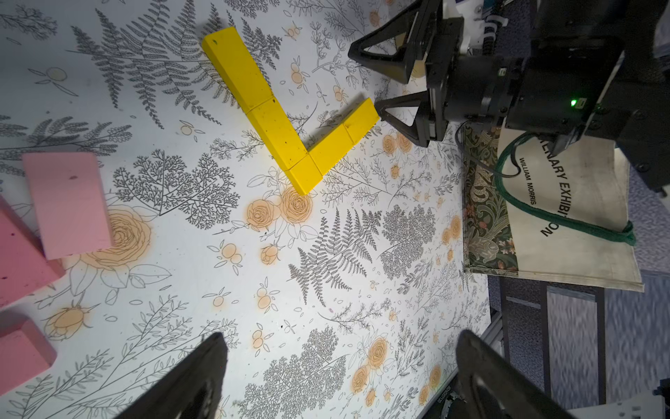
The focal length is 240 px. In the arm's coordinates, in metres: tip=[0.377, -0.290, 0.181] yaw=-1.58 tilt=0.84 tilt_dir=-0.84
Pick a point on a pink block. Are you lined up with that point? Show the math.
Pink block: at (64, 175)
Going straight down, the gripper lands at: (229, 275)
Error right in the image ≈ -0.101 m
Error up in the image ≈ 0.072 m
Image right, in the arm's axes = (cos(yaw), sin(yaw)) = (cos(-1.58), sin(-1.58)) = (-0.009, -1.000)
Image up, in the arm's axes = (-sin(yaw), cos(yaw)) = (1.000, -0.009)
Move = error right · image right + error up · image up = -0.101 · (-0.009, -1.000) + 0.072 · (1.000, -0.009) = (0.073, 0.100) m
Goal = tip + move = (0.377, -0.290) + (0.073, 0.100) = (0.450, -0.190) m
Distance to move = √(0.073² + 0.100²) = 0.124 m
Lined up (within 0.02 m)? 0.124 ≥ 0.02, so no
